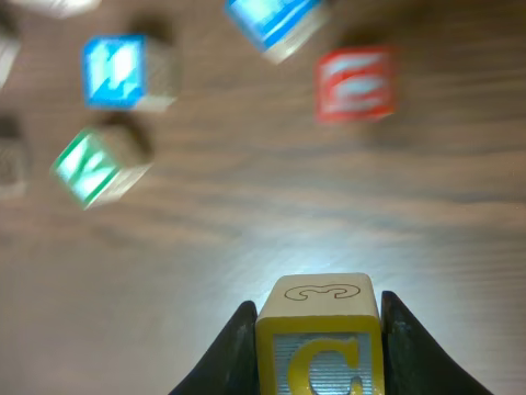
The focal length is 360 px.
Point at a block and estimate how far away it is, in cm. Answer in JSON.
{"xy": [130, 77], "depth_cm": 17.6}
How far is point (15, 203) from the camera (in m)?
0.238
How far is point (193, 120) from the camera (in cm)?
20.7
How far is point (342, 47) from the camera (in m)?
0.187
